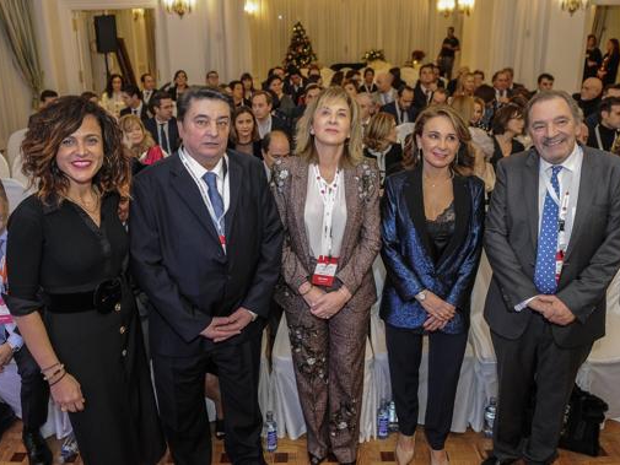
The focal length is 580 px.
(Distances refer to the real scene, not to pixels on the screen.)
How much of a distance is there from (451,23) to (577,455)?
17.3m

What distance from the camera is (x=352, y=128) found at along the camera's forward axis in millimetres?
2515

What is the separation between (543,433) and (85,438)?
6.58ft

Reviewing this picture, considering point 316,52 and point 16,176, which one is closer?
point 16,176

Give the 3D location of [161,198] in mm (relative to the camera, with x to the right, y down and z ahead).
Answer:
(-567, -131, 2226)

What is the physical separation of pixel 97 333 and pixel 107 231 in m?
0.38

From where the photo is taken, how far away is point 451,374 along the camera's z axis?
271cm

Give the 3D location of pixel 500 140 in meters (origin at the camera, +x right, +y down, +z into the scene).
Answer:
(1.67, -0.81, 5.13)

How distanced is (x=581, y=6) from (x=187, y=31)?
691 cm

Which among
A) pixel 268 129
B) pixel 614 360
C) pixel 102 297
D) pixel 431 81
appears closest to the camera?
pixel 102 297

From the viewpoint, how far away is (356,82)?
1032 cm

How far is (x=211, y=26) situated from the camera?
10.9m

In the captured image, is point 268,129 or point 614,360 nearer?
point 614,360

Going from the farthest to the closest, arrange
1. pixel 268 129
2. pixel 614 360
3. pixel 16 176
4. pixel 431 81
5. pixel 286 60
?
pixel 286 60 > pixel 431 81 > pixel 268 129 > pixel 16 176 > pixel 614 360

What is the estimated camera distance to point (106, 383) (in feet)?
7.25

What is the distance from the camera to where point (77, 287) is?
6.72ft

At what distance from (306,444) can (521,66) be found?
9.83 m

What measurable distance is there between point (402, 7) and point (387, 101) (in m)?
10.4

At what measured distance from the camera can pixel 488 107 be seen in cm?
809

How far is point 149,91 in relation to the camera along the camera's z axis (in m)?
9.63

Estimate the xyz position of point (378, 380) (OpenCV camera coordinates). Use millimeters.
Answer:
(362, 782, 3074)

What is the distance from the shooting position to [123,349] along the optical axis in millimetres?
2248
